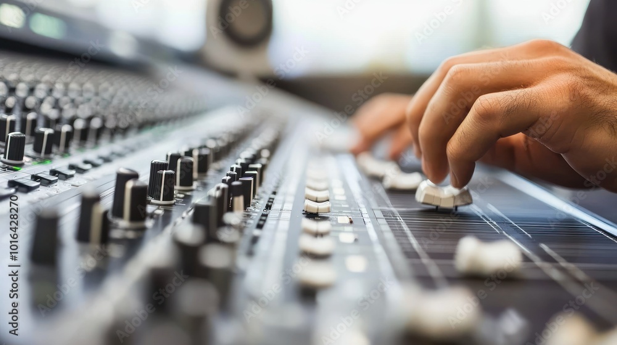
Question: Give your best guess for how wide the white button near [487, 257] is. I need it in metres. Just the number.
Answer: 0.011

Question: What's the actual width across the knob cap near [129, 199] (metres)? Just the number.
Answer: 0.011

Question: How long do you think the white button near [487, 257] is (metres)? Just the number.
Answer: 0.022

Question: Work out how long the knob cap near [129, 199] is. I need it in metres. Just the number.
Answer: 0.019

